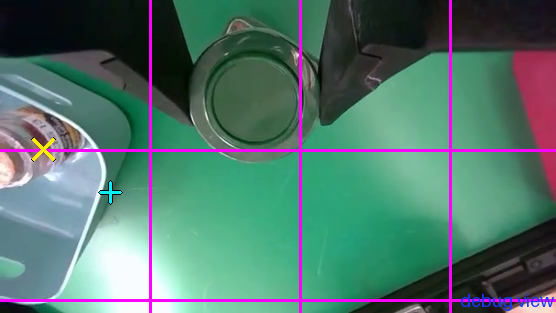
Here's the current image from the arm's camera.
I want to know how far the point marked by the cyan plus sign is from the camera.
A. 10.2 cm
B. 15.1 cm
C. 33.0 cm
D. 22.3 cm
D.
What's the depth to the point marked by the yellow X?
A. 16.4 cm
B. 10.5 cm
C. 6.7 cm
A.
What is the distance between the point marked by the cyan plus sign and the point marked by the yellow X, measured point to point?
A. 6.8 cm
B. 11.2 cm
A.
